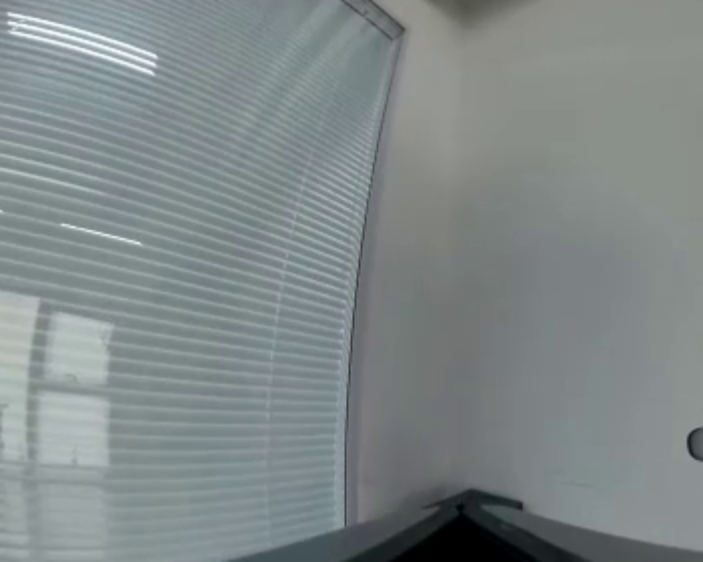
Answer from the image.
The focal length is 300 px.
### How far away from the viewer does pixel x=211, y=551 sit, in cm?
I'd say 39.4 cm.

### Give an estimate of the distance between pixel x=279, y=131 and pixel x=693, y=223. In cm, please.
Around 88.3 cm, point to point.

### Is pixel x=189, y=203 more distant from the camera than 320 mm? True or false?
True

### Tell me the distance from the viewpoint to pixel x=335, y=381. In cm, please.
Looks like 61.8 cm.

